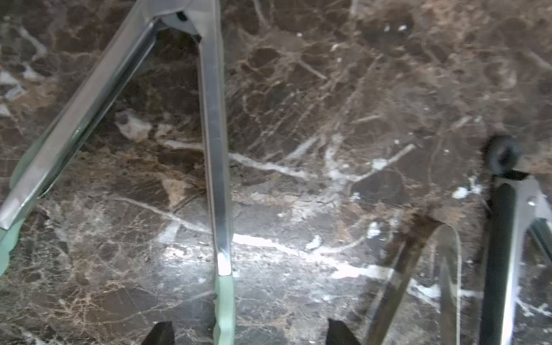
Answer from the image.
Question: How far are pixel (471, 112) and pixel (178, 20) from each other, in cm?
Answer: 17.4cm.

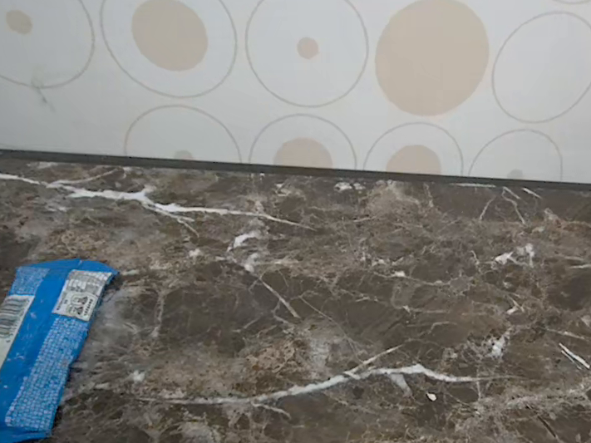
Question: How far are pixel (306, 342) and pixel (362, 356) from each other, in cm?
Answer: 4.1cm.

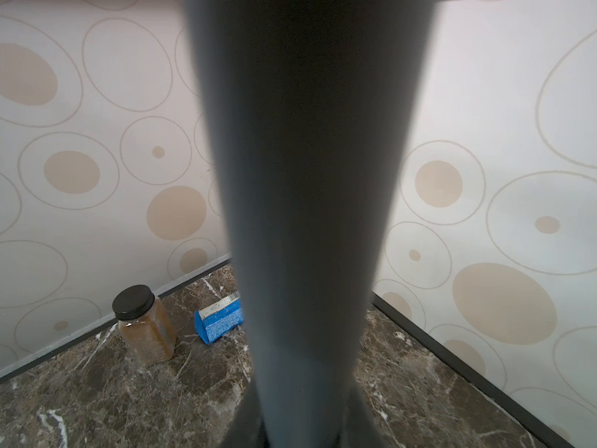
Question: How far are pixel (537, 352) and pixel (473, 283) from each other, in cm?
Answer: 9.4cm.

